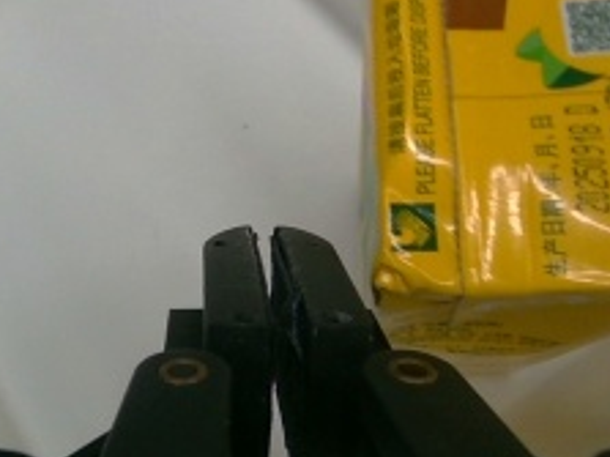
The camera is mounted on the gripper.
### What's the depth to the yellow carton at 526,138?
3.9 inches

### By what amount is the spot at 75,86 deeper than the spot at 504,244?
5.0 inches

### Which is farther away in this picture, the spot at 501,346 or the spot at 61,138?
the spot at 61,138

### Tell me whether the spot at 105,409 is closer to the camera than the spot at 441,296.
no

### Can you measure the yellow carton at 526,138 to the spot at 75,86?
7.0 inches

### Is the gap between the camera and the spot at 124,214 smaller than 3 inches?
no

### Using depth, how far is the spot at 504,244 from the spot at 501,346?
1.5 inches

